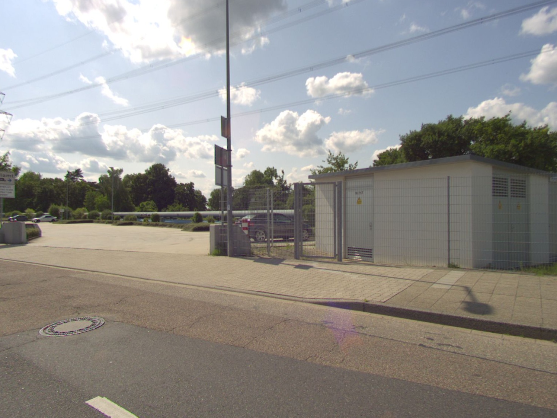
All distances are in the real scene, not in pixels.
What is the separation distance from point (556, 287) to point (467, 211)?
3.70 metres

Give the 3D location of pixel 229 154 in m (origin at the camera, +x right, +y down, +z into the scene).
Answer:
(-1.47, -1.58, 10.95)

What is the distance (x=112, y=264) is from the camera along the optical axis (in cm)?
968

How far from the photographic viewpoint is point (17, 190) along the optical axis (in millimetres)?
19571

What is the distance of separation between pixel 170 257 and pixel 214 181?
255 centimetres

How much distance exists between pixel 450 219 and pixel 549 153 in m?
53.2

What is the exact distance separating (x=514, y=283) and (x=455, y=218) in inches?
139

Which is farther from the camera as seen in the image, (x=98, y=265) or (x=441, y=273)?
(x=98, y=265)

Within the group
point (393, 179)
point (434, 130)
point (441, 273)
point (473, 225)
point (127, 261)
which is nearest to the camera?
point (441, 273)

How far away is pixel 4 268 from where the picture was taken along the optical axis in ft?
29.8

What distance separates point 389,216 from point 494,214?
261 cm

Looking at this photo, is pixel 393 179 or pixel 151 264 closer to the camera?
pixel 151 264

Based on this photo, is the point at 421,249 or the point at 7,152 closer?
the point at 421,249

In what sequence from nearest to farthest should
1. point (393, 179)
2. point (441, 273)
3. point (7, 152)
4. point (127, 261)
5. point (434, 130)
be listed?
point (441, 273), point (127, 261), point (393, 179), point (7, 152), point (434, 130)

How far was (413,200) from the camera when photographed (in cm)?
1074

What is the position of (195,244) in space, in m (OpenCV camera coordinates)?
(-3.45, 1.42, 15.05)

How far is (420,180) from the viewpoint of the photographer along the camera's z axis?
1055 centimetres

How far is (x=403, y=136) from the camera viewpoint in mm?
61689

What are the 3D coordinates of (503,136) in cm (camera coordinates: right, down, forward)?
(3186, -1002, 5592)

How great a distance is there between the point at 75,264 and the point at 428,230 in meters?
9.66

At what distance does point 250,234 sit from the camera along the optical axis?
13.0m

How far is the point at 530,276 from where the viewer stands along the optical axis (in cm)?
700

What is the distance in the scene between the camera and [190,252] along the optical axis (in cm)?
1182
